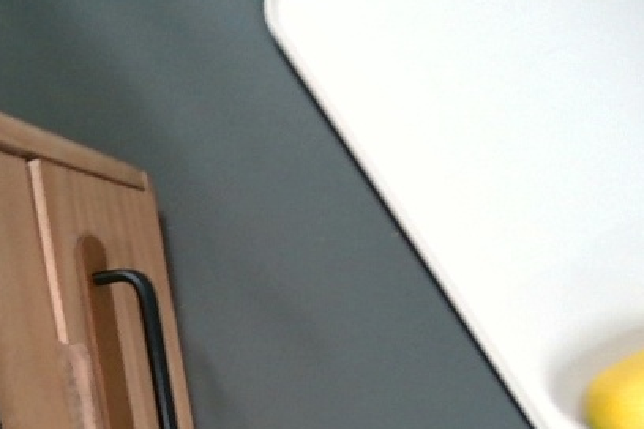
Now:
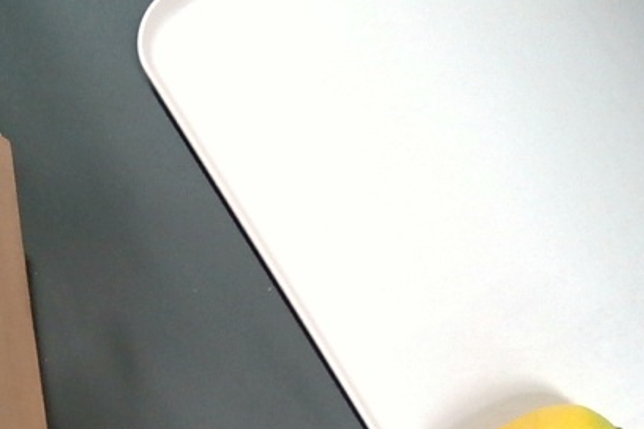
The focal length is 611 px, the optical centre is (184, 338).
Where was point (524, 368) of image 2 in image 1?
out of view
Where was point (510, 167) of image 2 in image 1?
[642, 106]
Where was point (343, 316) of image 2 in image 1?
[466, 257]
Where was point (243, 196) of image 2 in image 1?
[369, 147]
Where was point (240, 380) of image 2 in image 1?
[366, 320]
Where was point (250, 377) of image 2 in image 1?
[375, 317]
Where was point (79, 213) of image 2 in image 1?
[210, 170]
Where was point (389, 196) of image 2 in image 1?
[514, 141]
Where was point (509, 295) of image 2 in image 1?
[635, 233]
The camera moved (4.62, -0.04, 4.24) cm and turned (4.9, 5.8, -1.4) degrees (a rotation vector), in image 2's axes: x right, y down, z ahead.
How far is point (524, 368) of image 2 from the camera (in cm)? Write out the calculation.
Same point in image 1: out of view, so can't triangulate
Depth: about 34.2 cm
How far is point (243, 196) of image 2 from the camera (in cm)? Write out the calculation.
Same point in image 1: (369, 147)
Lens distortion: small
With the camera's turn undone = (369, 147) rotated by (-4.9, -5.8, 1.4) degrees = (304, 211)
Parallax in x = 304 - 243 = 61 px
Pixels from centre = 304 - 184 = 120 px
Depth = (focal length * move right - pixels from centre * move ahead) / parallax = (611 * 4.62 - 120 * 4.24) / 61 = (2822.82 - 508.8) / 61 = 2314.02 / 61 = 37.9 cm
